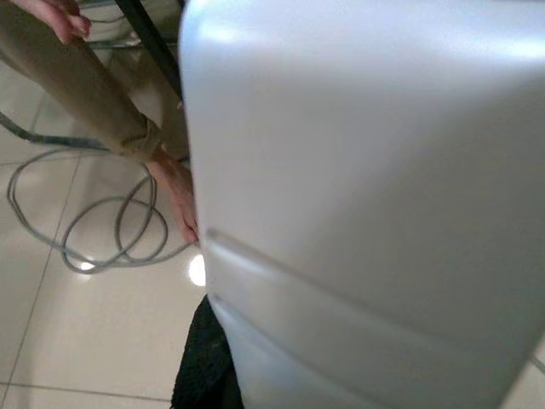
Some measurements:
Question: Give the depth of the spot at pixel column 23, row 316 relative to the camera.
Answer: 765 mm.

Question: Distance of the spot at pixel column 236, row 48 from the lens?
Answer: 52 mm.

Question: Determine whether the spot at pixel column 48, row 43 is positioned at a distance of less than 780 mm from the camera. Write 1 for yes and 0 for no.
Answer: 1

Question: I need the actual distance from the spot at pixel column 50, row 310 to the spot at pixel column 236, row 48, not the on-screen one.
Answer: 889 mm.

